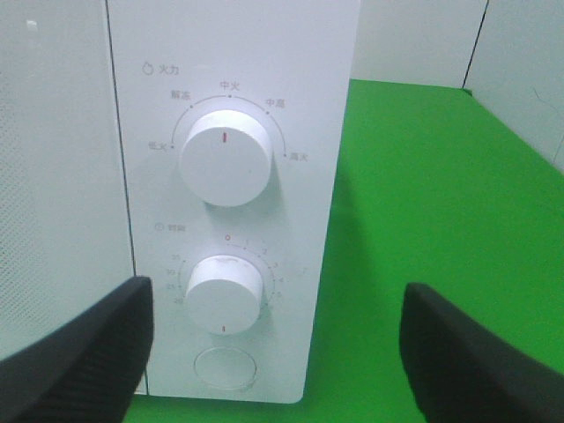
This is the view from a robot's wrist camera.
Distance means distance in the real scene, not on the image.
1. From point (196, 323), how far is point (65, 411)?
around 15.4 cm
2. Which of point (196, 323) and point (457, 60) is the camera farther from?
point (457, 60)
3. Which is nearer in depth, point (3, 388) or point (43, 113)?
point (3, 388)
